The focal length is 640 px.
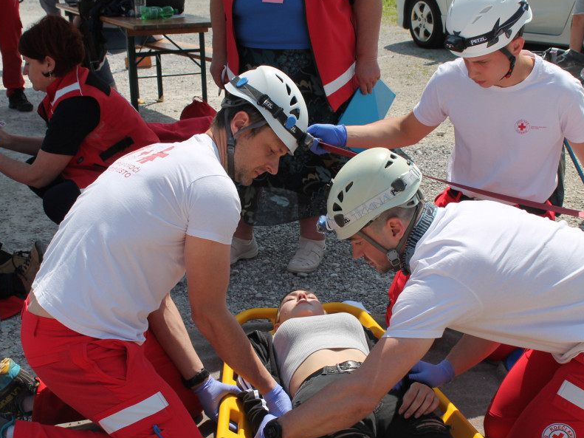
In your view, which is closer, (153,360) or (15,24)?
(153,360)

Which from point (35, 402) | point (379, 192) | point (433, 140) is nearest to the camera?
point (379, 192)

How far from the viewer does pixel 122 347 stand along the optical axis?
2.52m

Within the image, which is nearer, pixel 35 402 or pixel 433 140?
pixel 35 402

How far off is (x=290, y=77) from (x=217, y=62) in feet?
2.16

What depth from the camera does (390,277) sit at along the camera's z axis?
473cm

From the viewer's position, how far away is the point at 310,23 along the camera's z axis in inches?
163

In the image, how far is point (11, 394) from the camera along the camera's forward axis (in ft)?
9.33

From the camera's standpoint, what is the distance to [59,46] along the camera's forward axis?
401 centimetres

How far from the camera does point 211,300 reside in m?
2.49

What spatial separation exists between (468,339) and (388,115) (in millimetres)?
5250

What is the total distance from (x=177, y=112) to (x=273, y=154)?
5.80 metres

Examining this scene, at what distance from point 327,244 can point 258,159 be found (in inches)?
104

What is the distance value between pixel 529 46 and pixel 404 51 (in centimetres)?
207

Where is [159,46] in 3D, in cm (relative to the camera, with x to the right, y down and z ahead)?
(-176, -230, 860)

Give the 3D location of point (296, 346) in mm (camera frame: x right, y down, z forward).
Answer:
(22, 641, 3209)

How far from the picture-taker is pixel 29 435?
8.06 ft

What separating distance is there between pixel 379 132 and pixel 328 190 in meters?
1.11

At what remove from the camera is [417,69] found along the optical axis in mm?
9923

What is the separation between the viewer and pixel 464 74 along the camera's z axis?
3464mm

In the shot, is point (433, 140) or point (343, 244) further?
point (433, 140)

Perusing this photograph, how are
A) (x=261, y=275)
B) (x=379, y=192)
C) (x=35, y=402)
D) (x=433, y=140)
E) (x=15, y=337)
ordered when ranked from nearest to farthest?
(x=379, y=192)
(x=35, y=402)
(x=15, y=337)
(x=261, y=275)
(x=433, y=140)

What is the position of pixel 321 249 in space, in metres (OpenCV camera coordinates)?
(0.22, 0.22, 4.74)
